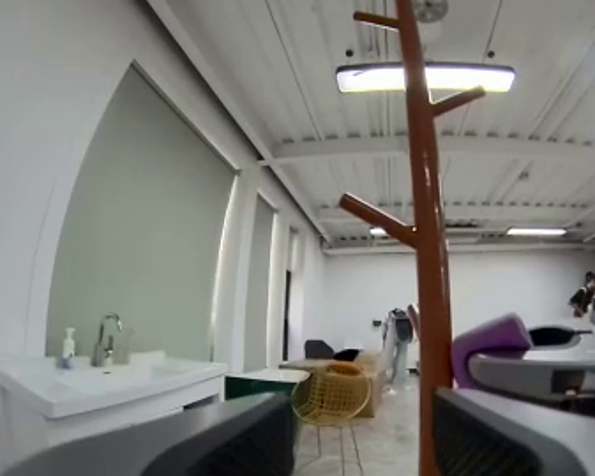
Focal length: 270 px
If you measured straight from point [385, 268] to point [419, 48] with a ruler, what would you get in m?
approx. 4.2 m

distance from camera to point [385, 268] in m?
approx. 4.3 m

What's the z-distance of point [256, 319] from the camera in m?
approx. 2.9 m

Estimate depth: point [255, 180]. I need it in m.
approx. 2.8 m

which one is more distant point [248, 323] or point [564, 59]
point [248, 323]

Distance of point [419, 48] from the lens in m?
approx. 0.3 m

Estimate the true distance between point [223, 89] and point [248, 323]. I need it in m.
approx. 2.1 m

